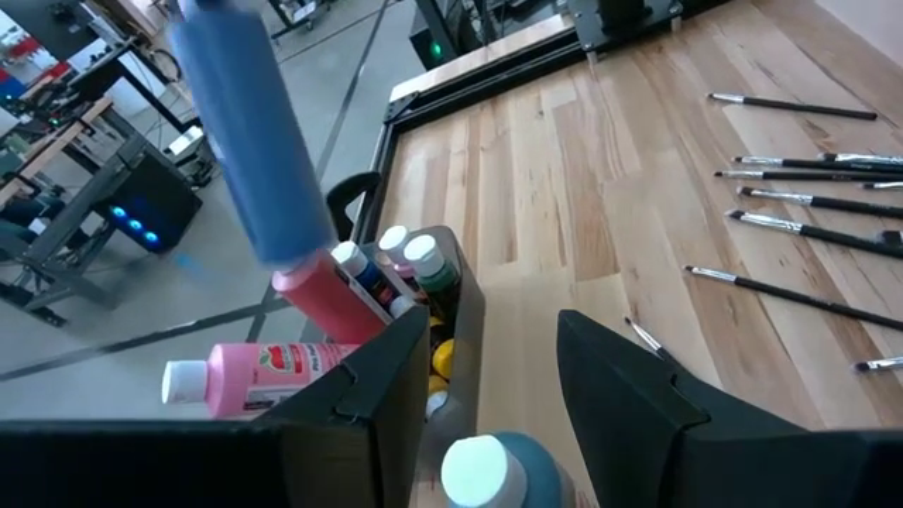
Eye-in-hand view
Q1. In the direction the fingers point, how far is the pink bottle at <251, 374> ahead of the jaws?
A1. 16.0 cm.

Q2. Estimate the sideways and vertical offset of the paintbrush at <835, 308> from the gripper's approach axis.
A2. Right: 23.7 cm, down: 7.6 cm.

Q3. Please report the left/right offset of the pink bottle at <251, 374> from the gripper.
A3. Left: 14.5 cm.

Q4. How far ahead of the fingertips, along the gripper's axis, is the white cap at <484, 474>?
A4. 3.2 cm.

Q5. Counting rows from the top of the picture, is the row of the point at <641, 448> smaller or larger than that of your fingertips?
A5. Larger.

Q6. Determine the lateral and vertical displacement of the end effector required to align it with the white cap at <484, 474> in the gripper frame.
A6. Right: 0.1 cm, down: 7.5 cm.

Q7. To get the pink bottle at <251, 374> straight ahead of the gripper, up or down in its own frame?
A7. Down.

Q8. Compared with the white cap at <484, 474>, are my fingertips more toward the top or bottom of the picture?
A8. Top.

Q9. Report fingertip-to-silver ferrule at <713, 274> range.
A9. 30.2 cm.

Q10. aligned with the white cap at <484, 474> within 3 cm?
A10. No.

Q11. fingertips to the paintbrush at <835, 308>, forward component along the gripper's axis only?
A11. 16.9 cm.

